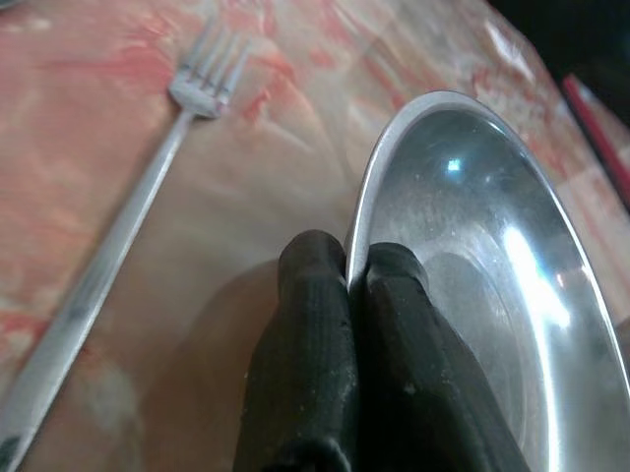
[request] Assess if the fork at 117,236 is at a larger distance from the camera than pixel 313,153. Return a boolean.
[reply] False
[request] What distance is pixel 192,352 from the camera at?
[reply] 11.8 cm
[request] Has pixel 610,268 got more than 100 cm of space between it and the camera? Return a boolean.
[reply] False
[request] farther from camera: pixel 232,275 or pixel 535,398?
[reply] Pixel 535,398
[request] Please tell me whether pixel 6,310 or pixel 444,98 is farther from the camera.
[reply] Pixel 444,98
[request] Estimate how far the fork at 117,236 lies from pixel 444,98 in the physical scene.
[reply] 11.8 cm
